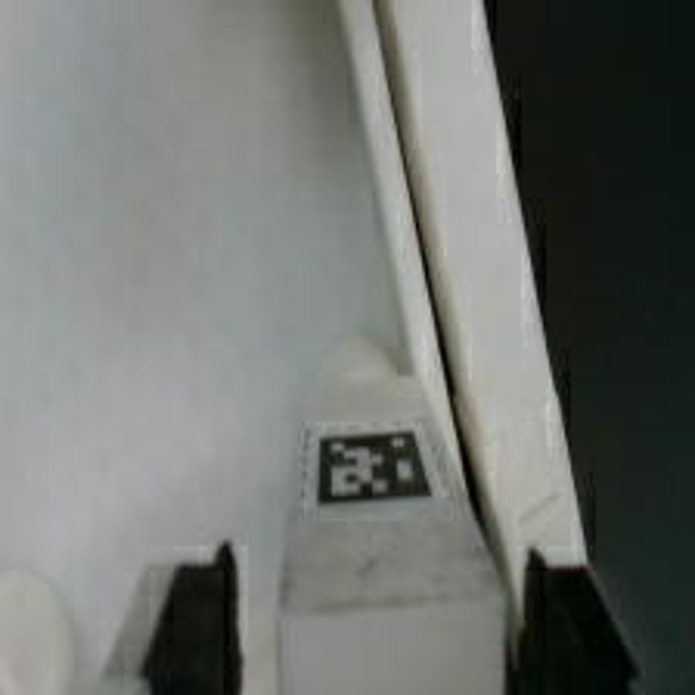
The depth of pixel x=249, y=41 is 0.14 meters.
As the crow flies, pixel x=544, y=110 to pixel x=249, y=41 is 0.09 meters.
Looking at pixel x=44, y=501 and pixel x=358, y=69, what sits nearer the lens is pixel x=358, y=69.
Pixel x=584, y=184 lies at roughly 0.15 meters from the camera.
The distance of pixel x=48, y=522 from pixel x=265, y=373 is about 0.07 meters.
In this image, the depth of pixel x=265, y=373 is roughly 0.15 meters.
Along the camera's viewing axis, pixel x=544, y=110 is 0.15 meters out.
